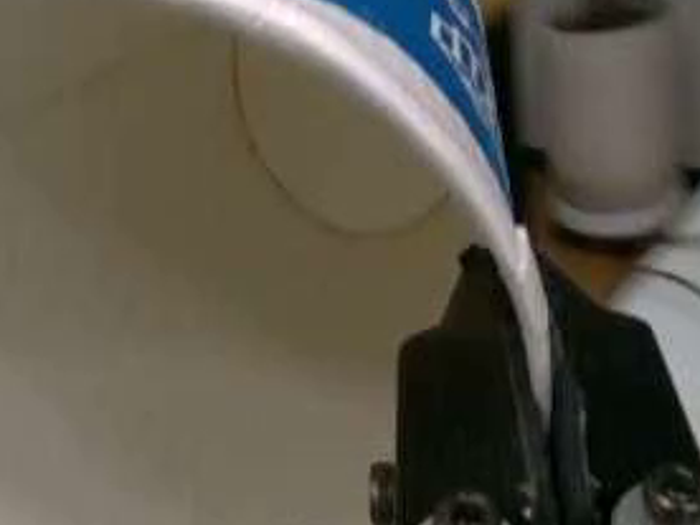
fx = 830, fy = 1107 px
Point 640,237 from point 582,249, distance (meters)? Digits only.
0.19
Point 658,3 from point 653,107, distance (meters)? Digits only.
0.26
Point 627,44 from point 683,107, distance (meters)? Digits only.
0.45
What is the distance between the camera and point 658,3 (meters)? Digits only.
2.35
